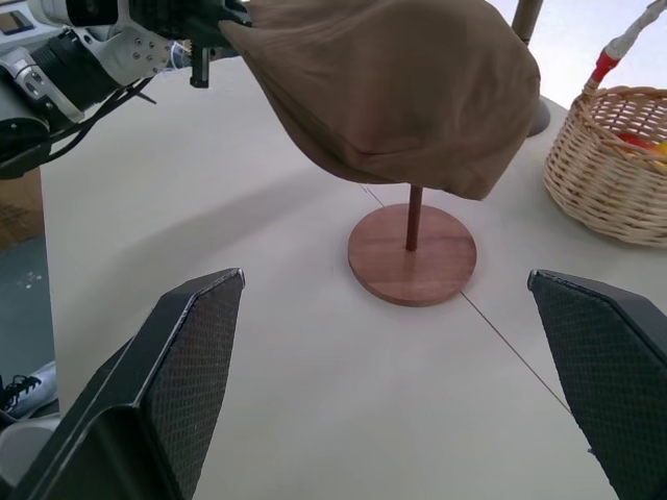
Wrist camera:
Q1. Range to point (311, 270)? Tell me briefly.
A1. 44.9 centimetres, roughly.

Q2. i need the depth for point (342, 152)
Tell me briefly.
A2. 26.7 centimetres from the camera.

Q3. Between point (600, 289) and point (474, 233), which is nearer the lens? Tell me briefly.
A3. Point (600, 289), I think.

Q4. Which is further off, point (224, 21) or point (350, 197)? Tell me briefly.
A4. It's point (350, 197).

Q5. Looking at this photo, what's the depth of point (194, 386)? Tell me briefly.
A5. Close to 7.3 centimetres.

